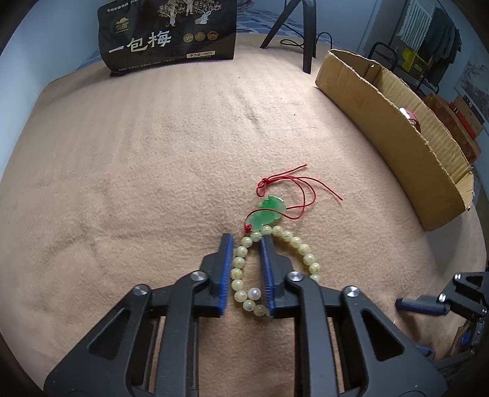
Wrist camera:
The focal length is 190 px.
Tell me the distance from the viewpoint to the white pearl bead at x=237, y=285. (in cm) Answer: ~10.3 cm
